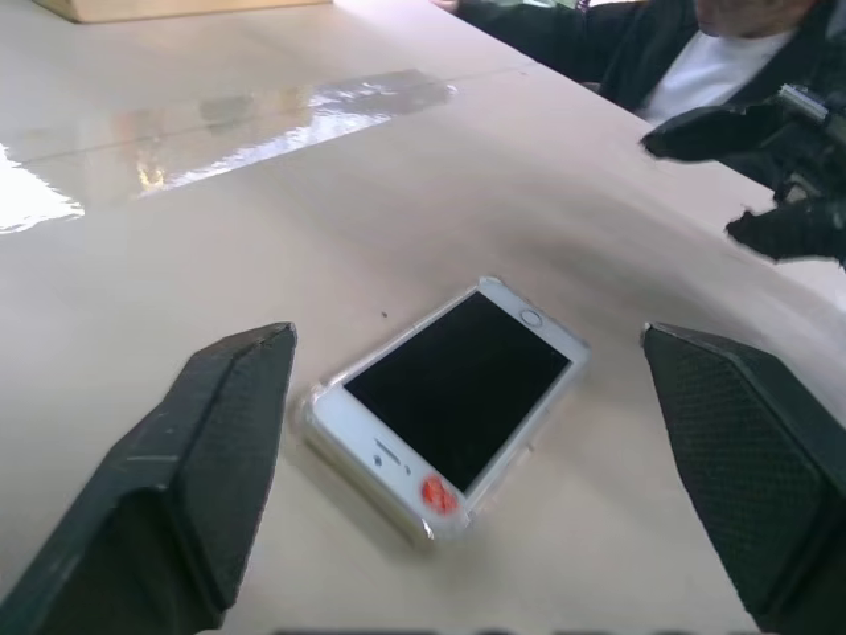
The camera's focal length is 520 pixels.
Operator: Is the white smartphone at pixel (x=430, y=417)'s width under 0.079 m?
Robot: Yep
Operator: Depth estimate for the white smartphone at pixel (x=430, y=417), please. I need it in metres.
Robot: 0.161
